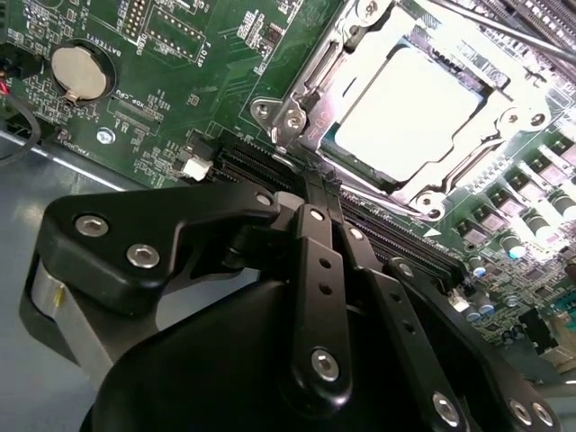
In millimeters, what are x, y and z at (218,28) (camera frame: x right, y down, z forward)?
(-24, -66, 127)

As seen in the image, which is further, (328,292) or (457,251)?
(457,251)

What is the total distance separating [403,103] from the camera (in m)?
0.132

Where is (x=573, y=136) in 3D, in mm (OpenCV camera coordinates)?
(117, -32, 143)

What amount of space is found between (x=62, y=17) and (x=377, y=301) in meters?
0.144

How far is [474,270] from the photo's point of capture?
0.590 feet

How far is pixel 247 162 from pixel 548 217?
142mm

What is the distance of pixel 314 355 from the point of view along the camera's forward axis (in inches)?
2.50

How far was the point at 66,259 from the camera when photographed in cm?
6.7

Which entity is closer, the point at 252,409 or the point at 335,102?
the point at 252,409

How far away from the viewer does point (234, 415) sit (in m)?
0.056

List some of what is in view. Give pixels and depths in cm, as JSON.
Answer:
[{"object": "thin metal rod", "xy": [504, 30], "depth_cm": 12.1}, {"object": "cpu cover", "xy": [310, 85], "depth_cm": 13.1}, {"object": "round coin battery", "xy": [79, 72], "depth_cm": 13.3}]

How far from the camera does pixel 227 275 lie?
0.109 meters

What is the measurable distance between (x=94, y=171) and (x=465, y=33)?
6.27 inches

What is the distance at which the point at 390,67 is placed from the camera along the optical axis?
124 mm

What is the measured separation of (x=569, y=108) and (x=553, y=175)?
0.089ft

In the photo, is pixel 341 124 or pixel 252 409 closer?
pixel 252 409

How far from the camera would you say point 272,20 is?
12.4 cm
